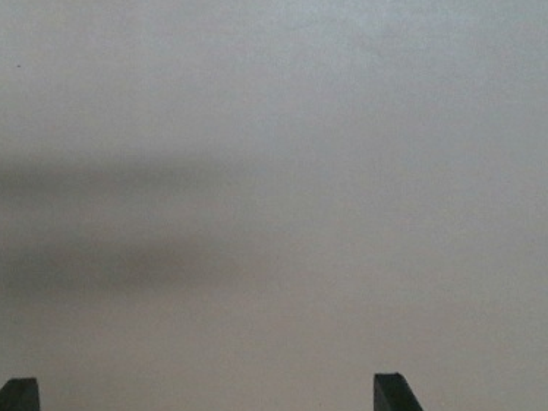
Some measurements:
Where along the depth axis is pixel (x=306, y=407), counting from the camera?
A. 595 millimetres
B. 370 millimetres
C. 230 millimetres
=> A
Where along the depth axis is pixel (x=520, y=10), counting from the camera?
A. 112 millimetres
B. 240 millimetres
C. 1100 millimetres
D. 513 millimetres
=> D
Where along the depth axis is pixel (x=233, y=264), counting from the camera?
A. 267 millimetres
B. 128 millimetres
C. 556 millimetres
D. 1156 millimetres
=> C
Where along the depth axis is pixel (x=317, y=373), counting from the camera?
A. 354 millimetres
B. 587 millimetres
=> B
